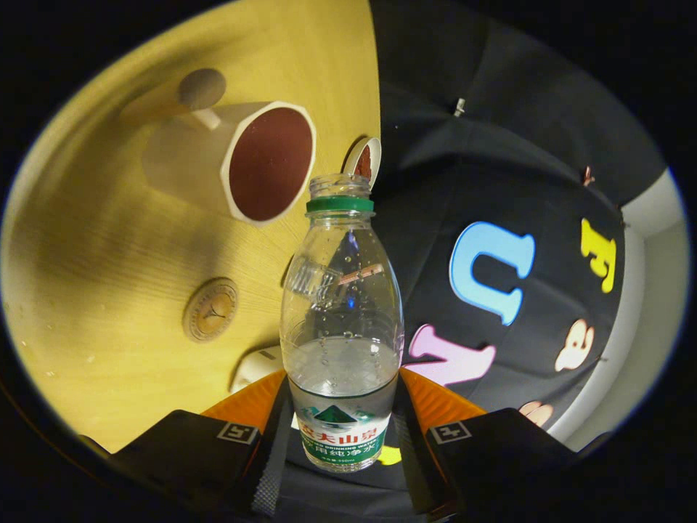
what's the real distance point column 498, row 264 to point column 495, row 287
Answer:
About 8.5 cm
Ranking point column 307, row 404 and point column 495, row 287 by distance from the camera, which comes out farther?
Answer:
Point column 495, row 287
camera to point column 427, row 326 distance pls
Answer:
About 64.5 cm
